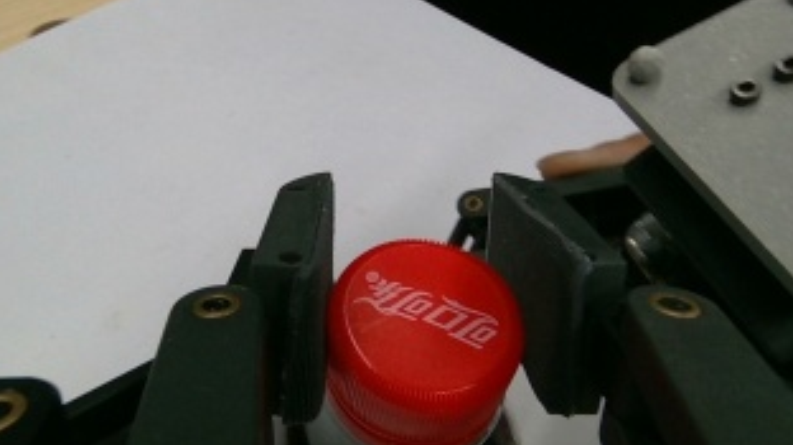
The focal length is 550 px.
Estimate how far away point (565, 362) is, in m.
0.084
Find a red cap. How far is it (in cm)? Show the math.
Position in the image: (420, 342)
Edges: (329, 353), (519, 353)
Apparent size = 519 − 329 = 190 px
True size ≈ 3.1 cm
Depth = focal length × true size ÷ apparent size = 550 × 3.1 ÷ 190 = 9.0 cm
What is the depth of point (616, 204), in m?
0.144
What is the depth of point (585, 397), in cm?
8.4
